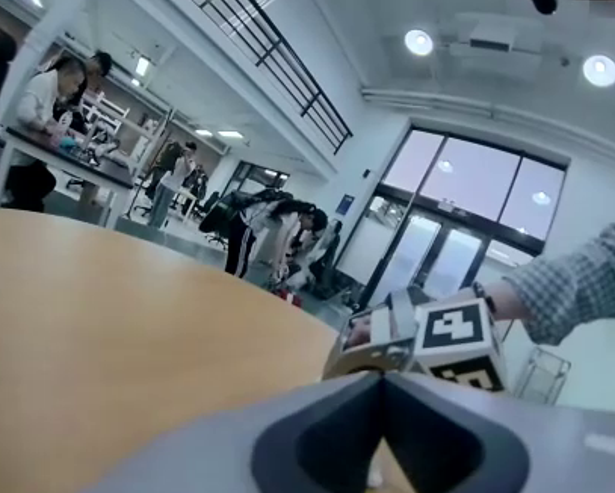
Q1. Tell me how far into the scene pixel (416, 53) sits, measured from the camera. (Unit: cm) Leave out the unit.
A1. 252.1

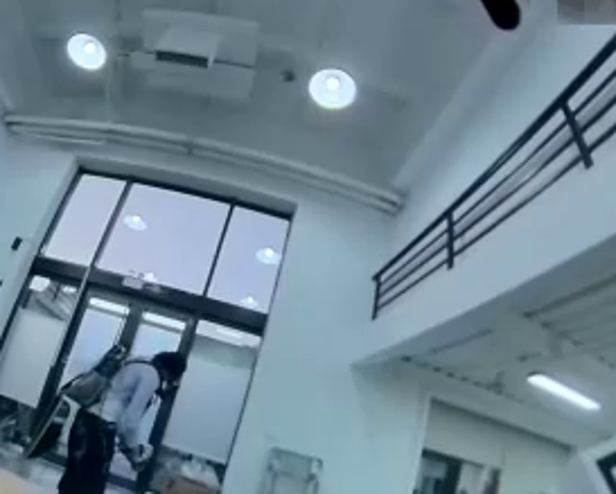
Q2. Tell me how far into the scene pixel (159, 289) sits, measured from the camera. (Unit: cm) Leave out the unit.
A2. 336.0

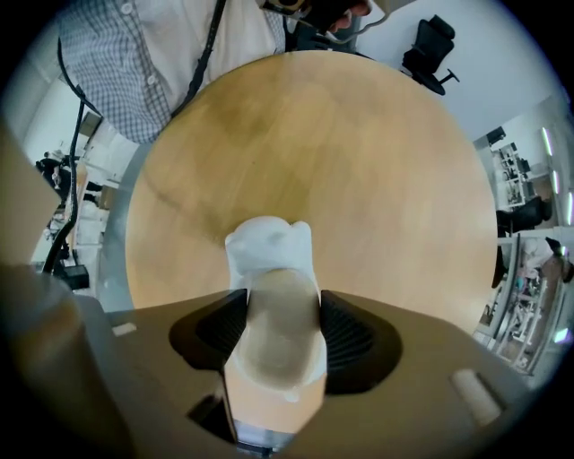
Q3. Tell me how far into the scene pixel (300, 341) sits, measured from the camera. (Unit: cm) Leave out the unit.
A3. 8.2

